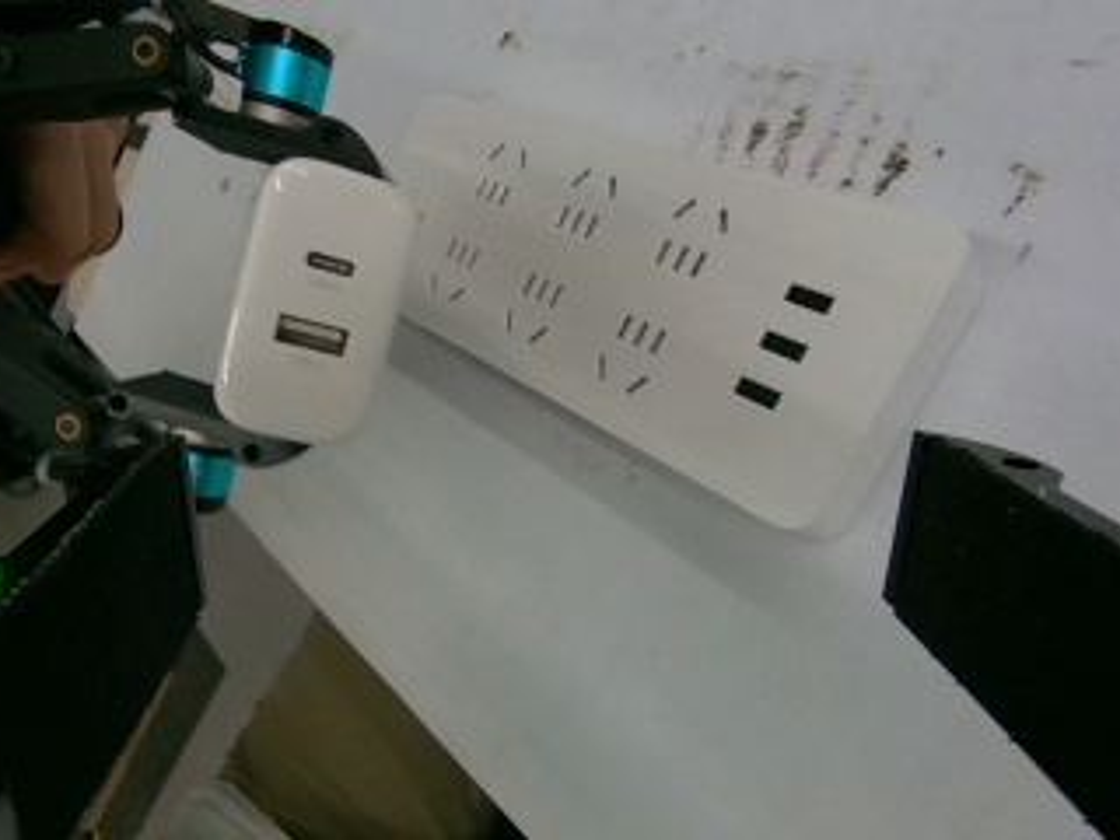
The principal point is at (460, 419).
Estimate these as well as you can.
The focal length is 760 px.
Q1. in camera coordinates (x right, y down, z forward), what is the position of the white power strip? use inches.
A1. (2.9, -1.3, 8.4)

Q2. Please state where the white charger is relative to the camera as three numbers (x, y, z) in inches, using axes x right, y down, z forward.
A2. (-1.0, -0.7, 5.1)

